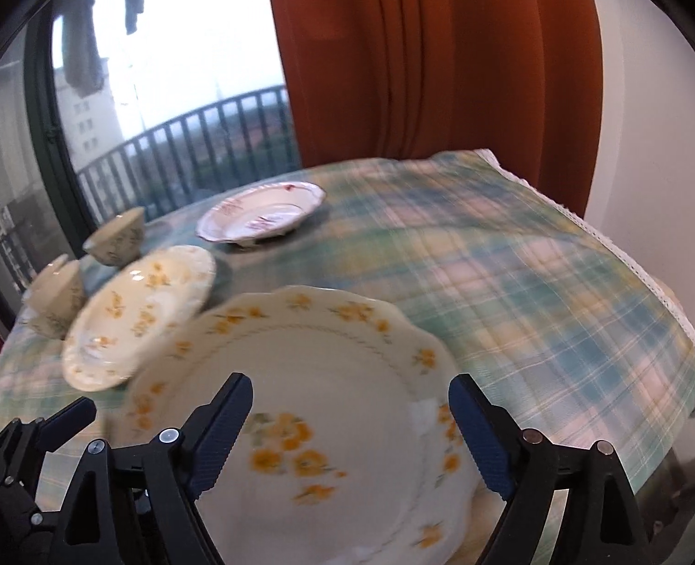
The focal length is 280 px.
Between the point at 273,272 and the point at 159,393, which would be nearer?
the point at 159,393

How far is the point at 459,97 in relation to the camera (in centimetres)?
43.3

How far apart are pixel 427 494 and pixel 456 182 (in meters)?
0.448

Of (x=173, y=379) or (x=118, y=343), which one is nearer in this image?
(x=173, y=379)

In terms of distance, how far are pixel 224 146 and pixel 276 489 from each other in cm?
69.3

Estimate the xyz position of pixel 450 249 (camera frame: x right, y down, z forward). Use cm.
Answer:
(10.4, -3.4, 27.4)

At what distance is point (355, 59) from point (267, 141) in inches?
12.09

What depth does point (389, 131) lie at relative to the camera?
0.460 metres

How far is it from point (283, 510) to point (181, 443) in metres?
0.091

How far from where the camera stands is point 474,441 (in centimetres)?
7.6

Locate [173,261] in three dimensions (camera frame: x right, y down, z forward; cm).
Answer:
(-19.7, -2.7, 28.0)

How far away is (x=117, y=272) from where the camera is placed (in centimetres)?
35.0

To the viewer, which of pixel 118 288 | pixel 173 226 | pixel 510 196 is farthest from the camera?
pixel 173 226

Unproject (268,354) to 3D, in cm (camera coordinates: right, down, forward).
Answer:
(-5.5, 5.0, 18.7)

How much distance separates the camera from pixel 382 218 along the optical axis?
1.122 feet

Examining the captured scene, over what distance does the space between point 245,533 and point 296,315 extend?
5.81 inches

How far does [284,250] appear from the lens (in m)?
0.313

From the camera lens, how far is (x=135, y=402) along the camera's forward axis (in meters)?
0.135

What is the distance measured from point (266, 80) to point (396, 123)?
32.7cm

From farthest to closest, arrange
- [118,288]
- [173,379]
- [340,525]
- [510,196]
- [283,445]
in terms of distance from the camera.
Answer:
[510,196] > [118,288] > [173,379] > [283,445] > [340,525]

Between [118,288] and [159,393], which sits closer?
[159,393]

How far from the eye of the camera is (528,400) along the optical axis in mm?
144

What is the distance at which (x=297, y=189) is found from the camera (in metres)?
0.397
